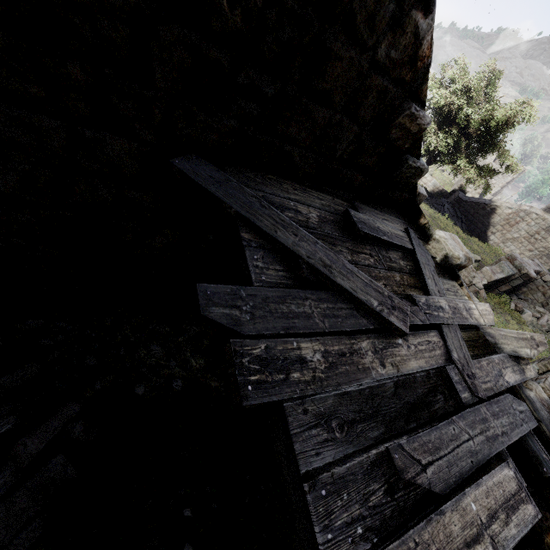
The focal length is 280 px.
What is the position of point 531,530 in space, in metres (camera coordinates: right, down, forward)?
(3.09, 3.08, 3.31)

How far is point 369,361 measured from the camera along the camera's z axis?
222 cm

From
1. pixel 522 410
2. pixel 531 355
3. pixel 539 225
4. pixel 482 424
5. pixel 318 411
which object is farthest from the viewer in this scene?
pixel 539 225

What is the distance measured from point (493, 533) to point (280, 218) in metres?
2.72

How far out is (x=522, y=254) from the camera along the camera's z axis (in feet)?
86.5

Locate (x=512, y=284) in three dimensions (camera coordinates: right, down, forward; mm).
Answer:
(13555, 564, 15688)

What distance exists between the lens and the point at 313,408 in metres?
1.72

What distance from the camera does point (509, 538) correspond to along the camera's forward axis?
1.84 metres

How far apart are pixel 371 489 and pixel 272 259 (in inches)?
65.6

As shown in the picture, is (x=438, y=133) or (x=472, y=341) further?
(x=438, y=133)

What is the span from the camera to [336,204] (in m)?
3.65

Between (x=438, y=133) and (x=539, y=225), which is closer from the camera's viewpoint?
(x=438, y=133)

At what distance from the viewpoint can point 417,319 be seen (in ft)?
9.20

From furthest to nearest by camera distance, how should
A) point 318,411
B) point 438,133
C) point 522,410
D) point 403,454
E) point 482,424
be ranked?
point 438,133 → point 522,410 → point 482,424 → point 403,454 → point 318,411

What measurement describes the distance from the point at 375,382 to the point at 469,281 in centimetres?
1301

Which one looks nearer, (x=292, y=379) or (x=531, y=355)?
(x=292, y=379)

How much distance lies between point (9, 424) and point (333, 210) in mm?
4065

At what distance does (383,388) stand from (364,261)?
4.82 feet

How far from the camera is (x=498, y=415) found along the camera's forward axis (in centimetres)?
276

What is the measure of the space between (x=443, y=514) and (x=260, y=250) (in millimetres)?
2141

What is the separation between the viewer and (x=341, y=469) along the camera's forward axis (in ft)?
5.24

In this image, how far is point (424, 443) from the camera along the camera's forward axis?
6.64 feet

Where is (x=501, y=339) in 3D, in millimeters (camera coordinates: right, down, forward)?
(3172, 897, 3852)
